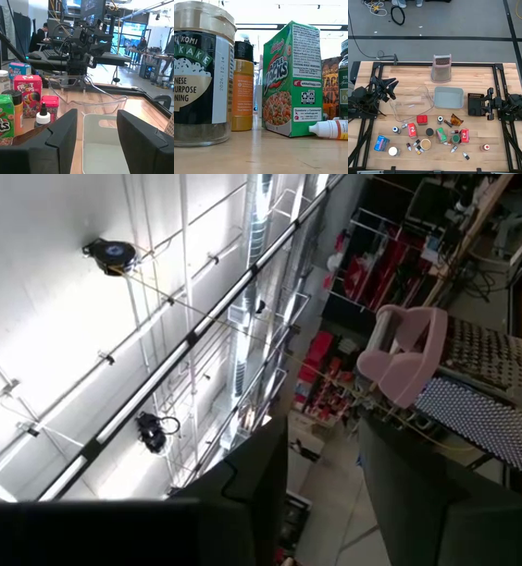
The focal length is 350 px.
Counting only the direction the gripper points, the grater @ column 508, row 393 is ahead of the jaw tips by 20 centimeters.
Taken left-right from the claw, the grater @ column 508, row 393 is located 19 centimeters right.
